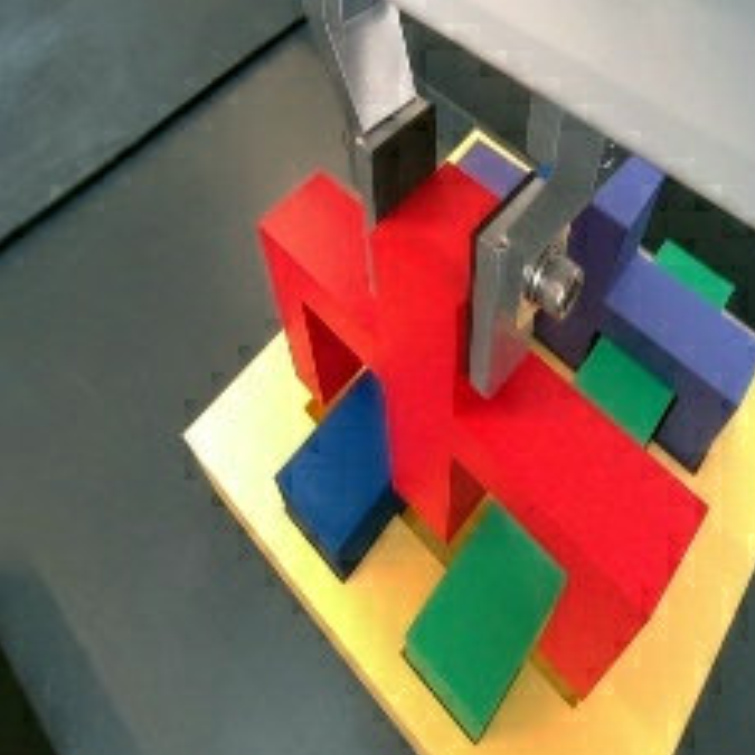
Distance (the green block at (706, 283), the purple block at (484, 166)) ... 117 mm
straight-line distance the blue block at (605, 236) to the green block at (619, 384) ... 50 mm
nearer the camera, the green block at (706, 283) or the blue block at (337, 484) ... the blue block
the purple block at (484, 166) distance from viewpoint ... 264 mm
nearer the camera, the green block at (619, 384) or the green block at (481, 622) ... the green block at (481, 622)
